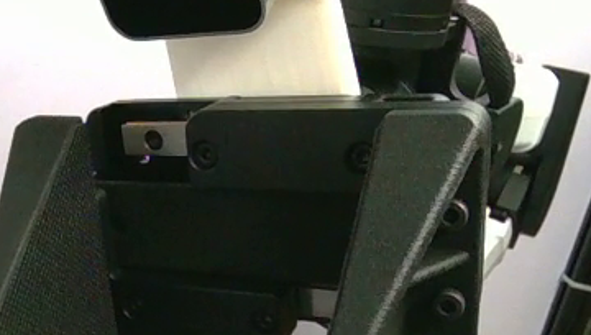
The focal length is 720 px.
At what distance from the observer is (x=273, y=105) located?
16.4cm

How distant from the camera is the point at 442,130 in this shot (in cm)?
14.7

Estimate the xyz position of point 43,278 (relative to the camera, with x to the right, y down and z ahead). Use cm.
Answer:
(-5.5, 2.4, 14.9)

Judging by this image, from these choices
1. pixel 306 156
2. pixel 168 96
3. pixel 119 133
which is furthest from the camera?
pixel 168 96

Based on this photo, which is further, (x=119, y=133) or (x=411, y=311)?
(x=119, y=133)

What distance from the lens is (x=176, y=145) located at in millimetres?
177

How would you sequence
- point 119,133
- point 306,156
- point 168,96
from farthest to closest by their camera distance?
point 168,96 > point 119,133 > point 306,156

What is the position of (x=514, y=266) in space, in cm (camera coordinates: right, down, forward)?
(23.1, 10.8, 78.9)

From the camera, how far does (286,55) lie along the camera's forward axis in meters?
0.178

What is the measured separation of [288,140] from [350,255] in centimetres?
3.6

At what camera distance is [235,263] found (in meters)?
0.172

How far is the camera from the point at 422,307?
0.161m

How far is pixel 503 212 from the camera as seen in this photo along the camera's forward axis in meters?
0.525

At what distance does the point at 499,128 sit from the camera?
0.966 feet

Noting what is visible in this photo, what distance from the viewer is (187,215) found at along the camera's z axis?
173 mm

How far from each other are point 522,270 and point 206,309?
26.51 inches

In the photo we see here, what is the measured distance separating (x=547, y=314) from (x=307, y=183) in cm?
71.2

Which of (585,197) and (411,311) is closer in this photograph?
(411,311)

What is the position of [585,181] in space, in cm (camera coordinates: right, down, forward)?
(29.1, 1.7, 77.2)

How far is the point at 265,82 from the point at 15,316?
0.082m

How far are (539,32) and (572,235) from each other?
0.212 m

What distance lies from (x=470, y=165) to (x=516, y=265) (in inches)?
26.70
